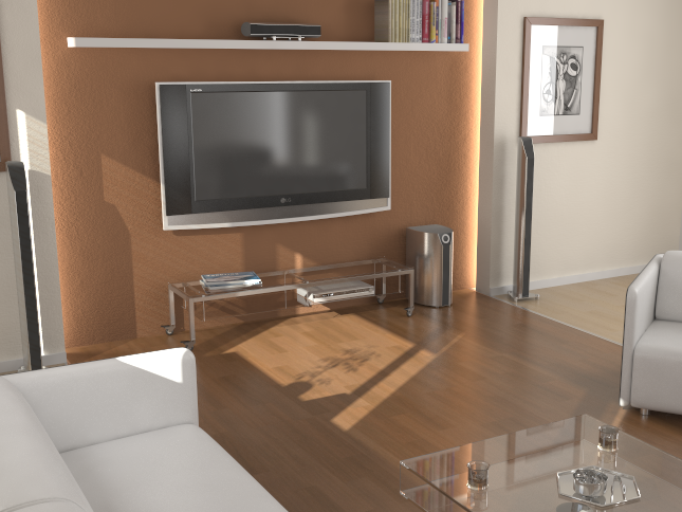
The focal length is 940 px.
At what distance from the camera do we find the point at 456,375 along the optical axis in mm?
5169

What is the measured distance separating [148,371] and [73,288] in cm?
239

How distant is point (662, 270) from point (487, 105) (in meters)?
2.18

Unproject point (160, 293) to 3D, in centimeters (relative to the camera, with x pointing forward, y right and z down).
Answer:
(595, -112, 24)

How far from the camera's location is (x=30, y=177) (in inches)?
206

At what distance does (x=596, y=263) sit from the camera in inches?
287

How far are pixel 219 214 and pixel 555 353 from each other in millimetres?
2247

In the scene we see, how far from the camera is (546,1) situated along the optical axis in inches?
260

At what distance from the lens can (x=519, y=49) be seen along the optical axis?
258 inches

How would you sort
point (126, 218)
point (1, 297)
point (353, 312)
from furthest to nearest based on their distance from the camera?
point (353, 312) > point (126, 218) > point (1, 297)

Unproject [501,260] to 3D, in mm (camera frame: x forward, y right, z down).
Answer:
(6843, 1184, 35)

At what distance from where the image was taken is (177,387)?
11.6 feet

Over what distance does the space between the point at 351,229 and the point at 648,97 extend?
2668mm

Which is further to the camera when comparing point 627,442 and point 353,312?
point 353,312

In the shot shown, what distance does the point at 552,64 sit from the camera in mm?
6713

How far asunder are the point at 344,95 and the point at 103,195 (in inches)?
65.3

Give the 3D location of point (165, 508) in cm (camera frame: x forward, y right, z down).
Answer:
(292, -54, 78)

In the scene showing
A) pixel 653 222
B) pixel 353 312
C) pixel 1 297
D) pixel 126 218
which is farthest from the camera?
pixel 653 222

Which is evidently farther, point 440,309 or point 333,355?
point 440,309

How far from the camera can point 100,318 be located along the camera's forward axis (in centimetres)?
581

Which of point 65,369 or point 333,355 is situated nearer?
point 65,369

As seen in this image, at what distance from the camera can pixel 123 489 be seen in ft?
10.0

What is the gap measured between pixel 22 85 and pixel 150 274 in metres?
1.37
